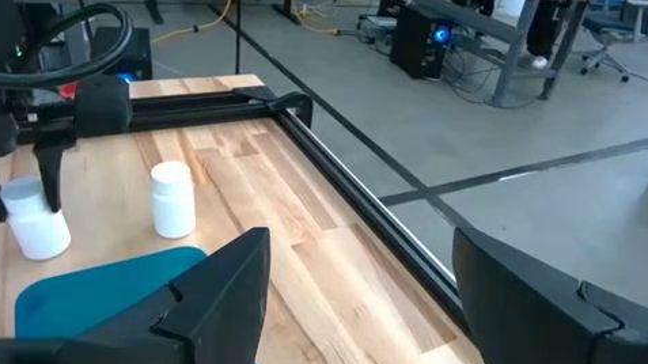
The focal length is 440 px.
What is the depth value of the table @ (102, 239)?
43.8 centimetres
Looking at this photo, what's the depth of pixel (370, 319)?
39.6 centimetres
Can you tell if pixel (341, 272) is closer to the camera than pixel (321, 21)?
Yes
Which is more close to camera, pixel (478, 139) or pixel (158, 31)?
Pixel (478, 139)
